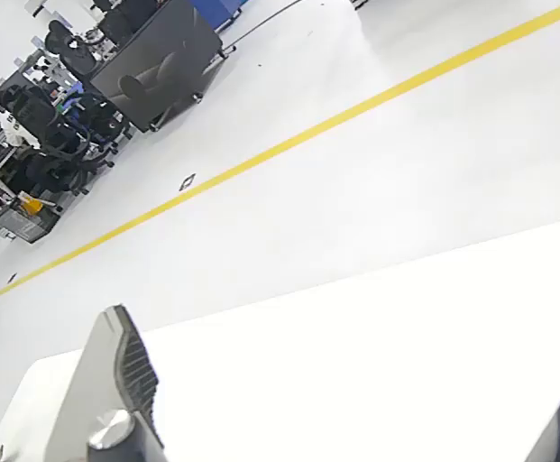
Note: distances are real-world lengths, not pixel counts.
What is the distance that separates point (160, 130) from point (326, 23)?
1468 mm

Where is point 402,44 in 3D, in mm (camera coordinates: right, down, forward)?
(603, -941, 2127)

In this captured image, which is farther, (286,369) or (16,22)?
(16,22)

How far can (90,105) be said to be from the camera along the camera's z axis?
3069 millimetres

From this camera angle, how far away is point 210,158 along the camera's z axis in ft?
8.836

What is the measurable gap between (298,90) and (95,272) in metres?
1.500

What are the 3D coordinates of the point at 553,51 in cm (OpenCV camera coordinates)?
(92.9, -63.8, 135.4)

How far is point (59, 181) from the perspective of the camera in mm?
3157

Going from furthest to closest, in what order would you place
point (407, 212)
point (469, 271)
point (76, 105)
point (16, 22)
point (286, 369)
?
point (16, 22), point (76, 105), point (407, 212), point (286, 369), point (469, 271)

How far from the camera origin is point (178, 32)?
2.726 m

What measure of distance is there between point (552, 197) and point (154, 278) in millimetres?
1776

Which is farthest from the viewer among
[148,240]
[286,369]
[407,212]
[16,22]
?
[16,22]

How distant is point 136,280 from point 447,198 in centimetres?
159.5

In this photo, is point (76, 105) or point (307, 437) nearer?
point (307, 437)

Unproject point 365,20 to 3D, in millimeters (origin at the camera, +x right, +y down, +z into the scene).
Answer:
(512, -1284, 2627)

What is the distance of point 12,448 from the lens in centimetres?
68.0

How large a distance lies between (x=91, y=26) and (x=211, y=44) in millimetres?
672

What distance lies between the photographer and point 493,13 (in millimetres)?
1760

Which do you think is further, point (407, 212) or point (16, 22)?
point (16, 22)

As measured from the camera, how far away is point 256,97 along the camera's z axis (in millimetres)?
2865

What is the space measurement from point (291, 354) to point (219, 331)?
12.8 centimetres

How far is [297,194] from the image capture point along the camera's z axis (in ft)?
6.167

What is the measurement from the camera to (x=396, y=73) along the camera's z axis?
1.972 metres
